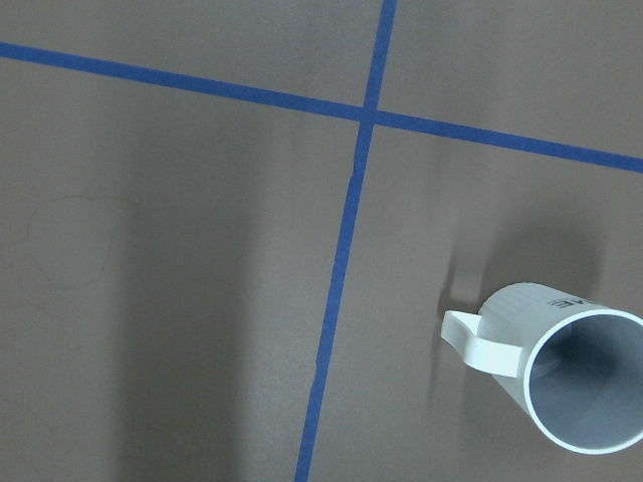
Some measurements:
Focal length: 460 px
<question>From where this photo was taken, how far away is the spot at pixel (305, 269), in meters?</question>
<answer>0.341 meters.</answer>
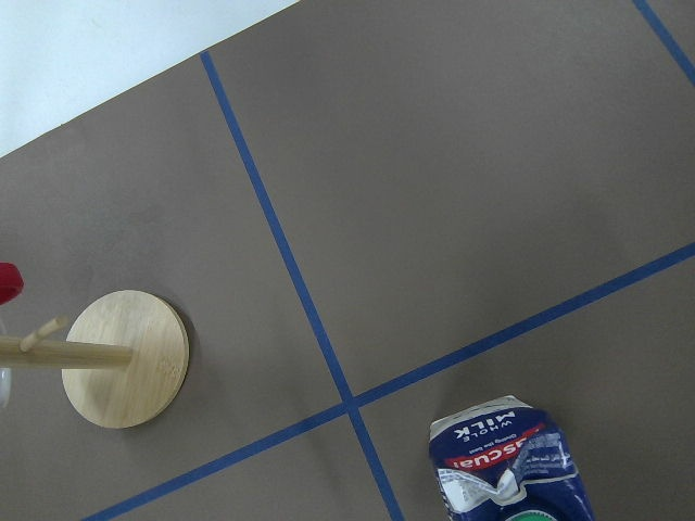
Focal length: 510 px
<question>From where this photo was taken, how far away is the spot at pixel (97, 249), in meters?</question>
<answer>0.519 meters.</answer>
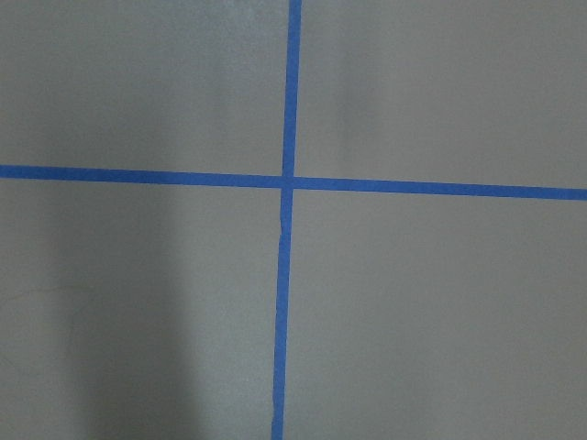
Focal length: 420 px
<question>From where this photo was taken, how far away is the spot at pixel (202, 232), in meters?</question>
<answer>0.344 meters.</answer>
